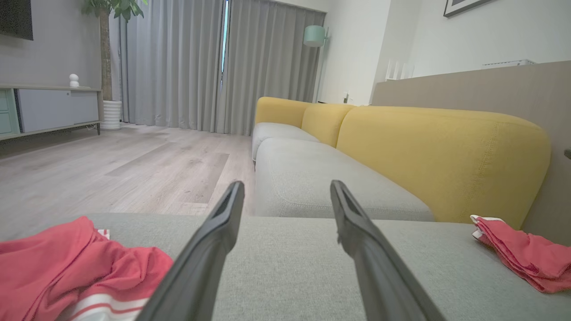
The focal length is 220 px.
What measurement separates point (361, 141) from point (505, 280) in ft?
3.595

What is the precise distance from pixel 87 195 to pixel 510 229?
1.669m

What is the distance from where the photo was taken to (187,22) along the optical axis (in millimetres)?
3062

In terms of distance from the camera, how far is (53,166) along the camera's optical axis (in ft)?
4.535

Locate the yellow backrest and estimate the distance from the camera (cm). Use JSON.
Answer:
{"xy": [445, 156], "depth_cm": 76.4}

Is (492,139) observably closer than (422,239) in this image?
No

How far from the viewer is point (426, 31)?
1639 mm

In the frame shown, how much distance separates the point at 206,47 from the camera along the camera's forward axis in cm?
319.7

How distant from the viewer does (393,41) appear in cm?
176.3

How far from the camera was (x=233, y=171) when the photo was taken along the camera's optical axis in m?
1.825

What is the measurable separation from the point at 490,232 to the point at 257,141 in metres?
1.684

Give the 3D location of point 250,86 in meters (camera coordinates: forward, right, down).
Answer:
(3.452, -0.569, -1.349)

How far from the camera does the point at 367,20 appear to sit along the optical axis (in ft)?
6.670

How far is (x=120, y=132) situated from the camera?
8.513ft

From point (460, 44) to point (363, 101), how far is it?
2.536 ft

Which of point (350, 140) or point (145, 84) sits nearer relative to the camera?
point (350, 140)

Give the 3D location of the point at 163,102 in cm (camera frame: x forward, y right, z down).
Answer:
(330.4, -187.7, -105.8)

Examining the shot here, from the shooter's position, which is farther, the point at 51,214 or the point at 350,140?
the point at 350,140
